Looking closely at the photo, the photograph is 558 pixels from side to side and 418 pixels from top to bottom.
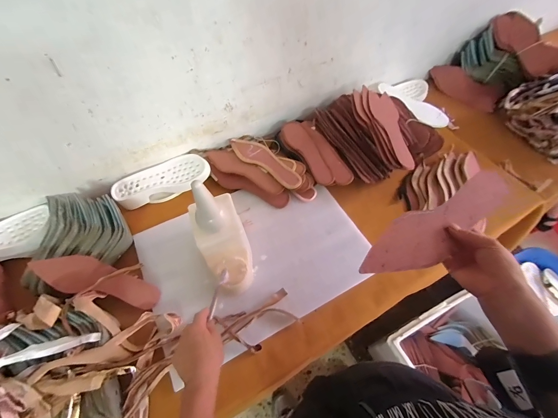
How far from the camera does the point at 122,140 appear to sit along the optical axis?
642mm

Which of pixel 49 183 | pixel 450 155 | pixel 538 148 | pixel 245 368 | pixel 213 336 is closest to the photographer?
pixel 213 336

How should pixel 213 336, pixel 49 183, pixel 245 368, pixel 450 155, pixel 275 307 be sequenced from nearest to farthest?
pixel 213 336 → pixel 245 368 → pixel 275 307 → pixel 49 183 → pixel 450 155

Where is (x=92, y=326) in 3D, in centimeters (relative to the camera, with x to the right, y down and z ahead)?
(-34.8, 21.9, 48.7)

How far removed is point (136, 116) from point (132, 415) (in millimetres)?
600

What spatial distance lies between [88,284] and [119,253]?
8.2 cm

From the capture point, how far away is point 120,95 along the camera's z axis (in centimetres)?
56.3

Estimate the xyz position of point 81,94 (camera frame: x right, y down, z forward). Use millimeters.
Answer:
(-401, -232, 531)

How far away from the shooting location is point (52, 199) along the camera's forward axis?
634 mm

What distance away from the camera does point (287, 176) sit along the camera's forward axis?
0.696m

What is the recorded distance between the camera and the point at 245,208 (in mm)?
703

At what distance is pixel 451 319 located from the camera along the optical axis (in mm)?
1046

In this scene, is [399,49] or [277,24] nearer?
[277,24]

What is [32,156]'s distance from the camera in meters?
0.569

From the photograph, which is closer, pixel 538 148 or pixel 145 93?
pixel 145 93

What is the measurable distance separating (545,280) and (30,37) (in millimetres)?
1807

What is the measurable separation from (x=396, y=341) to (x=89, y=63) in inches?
44.52

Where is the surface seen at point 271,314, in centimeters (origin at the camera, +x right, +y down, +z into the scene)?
(-1.5, 22.0, 54.2)

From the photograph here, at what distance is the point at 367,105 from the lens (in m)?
0.747

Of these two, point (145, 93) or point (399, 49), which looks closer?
point (145, 93)

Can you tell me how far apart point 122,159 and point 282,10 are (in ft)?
1.745

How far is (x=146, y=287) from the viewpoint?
0.581m

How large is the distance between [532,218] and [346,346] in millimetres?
808
